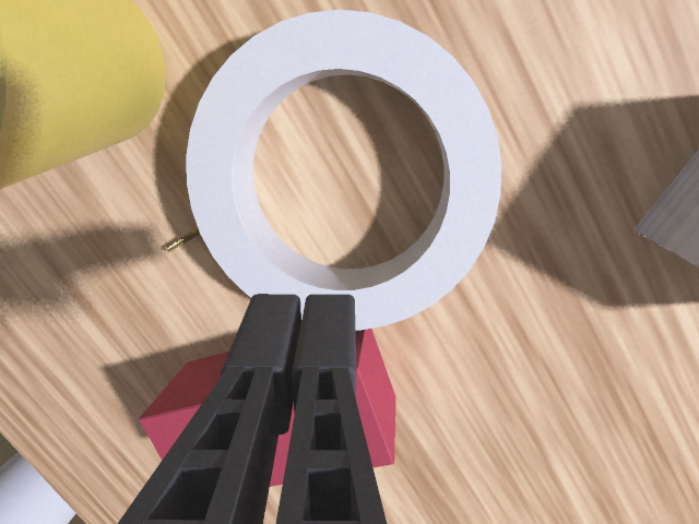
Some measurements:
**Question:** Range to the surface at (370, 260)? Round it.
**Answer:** 18 centimeters

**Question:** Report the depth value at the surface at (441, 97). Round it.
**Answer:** 14 centimeters

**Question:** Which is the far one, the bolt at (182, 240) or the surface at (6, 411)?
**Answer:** The surface at (6, 411)

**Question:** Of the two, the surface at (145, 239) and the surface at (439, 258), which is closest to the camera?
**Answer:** The surface at (439, 258)

